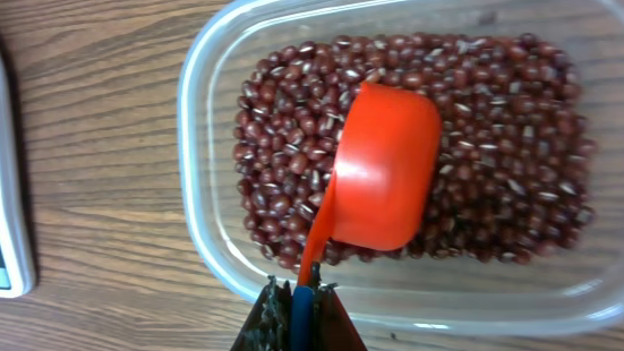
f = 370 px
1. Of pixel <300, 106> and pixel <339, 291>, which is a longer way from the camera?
pixel <339, 291>
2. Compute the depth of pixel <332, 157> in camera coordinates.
14.5 centimetres
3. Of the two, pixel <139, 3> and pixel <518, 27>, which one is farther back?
pixel <139, 3>
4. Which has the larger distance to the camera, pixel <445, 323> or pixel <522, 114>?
pixel <445, 323>
